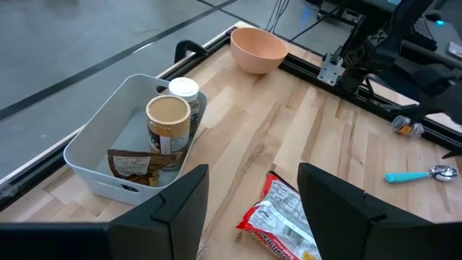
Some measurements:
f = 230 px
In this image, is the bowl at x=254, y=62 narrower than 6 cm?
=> No
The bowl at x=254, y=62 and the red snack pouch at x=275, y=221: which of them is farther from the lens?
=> bowl
